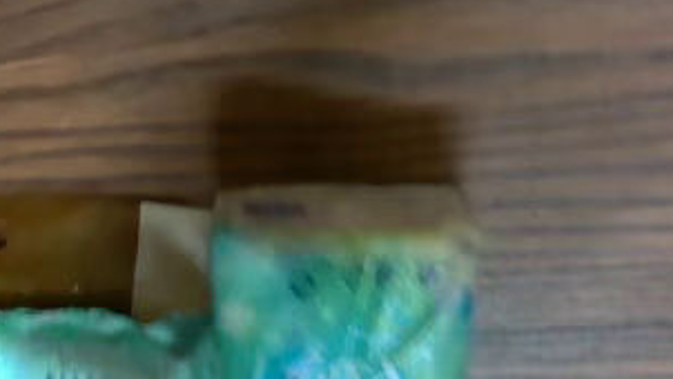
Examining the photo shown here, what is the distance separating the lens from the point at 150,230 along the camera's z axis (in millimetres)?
166

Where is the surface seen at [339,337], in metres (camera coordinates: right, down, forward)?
(0.000, 0.027, 0.134)

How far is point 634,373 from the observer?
0.560 ft

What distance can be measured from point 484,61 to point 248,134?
50 mm

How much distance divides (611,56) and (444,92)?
0.102 feet

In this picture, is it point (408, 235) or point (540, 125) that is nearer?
point (408, 235)

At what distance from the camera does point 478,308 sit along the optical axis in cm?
16.8

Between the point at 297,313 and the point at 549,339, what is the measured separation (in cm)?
6.6

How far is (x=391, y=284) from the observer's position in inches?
5.24

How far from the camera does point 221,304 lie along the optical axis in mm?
137

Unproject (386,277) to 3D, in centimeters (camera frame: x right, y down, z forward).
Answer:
(0.8, 1.6, 13.3)

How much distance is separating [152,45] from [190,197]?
3.5cm

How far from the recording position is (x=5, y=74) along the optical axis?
0.158 metres

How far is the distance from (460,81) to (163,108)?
63mm

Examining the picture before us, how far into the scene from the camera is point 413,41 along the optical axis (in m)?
0.150

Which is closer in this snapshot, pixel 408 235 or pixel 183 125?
pixel 408 235

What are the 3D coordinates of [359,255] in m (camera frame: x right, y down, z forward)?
(0.004, 0.012, 0.132)

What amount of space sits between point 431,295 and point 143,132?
2.88 inches

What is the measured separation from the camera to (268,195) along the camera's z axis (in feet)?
0.486

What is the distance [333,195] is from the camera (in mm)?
150

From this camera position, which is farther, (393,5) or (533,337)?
(533,337)
